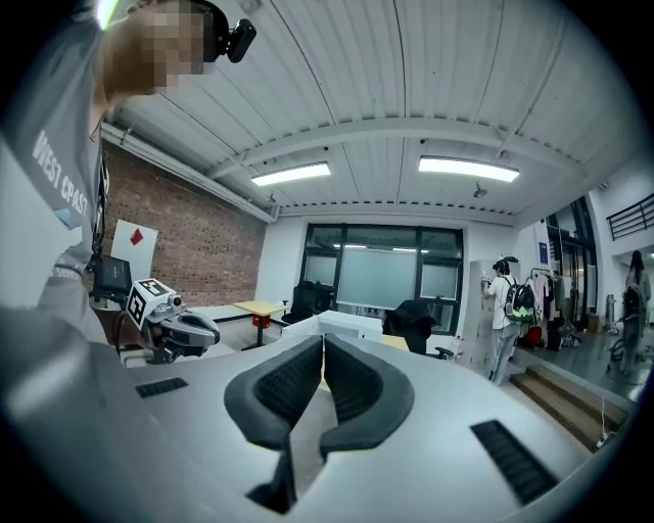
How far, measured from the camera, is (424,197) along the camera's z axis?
97.16 inches

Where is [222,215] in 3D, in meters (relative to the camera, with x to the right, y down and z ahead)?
(-2.142, -0.902, 2.809)

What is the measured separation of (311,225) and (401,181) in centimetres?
246.2

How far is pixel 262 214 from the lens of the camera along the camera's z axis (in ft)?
11.289

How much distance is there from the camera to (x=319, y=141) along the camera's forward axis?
1454 millimetres

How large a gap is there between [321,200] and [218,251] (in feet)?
8.083

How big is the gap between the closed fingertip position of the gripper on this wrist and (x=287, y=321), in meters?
2.946

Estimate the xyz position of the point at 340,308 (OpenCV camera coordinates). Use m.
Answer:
(0.361, 1.179, 3.475)

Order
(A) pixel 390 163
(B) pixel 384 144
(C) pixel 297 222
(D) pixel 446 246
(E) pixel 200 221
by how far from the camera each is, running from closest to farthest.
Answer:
(B) pixel 384 144 → (A) pixel 390 163 → (E) pixel 200 221 → (D) pixel 446 246 → (C) pixel 297 222

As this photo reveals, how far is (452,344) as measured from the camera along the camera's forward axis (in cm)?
211.4

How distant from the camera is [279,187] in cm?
291.8

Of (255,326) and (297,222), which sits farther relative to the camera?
(297,222)

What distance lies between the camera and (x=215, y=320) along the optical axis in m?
2.736

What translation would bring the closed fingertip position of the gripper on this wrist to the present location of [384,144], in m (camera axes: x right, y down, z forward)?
(0.731, -1.439, 1.455)

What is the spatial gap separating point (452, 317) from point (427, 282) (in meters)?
0.970

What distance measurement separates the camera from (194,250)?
7.686 ft

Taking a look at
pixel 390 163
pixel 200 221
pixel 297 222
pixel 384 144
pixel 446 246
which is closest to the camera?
pixel 384 144

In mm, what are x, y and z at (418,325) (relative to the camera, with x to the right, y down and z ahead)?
(1109, 799, 1592)

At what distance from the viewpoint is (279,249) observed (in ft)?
12.624

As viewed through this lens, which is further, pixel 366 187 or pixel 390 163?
pixel 366 187

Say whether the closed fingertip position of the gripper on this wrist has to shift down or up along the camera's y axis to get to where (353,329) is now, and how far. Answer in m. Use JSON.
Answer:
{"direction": "down", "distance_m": 0.424}

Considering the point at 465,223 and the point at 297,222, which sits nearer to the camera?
the point at 465,223

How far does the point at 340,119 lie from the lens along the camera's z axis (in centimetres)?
131.6

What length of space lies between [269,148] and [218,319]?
3348 mm

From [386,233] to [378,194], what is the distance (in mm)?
1028

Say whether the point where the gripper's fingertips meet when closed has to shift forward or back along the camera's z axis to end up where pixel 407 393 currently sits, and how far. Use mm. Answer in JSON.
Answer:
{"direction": "back", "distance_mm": 61}

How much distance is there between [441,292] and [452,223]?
56.79 inches
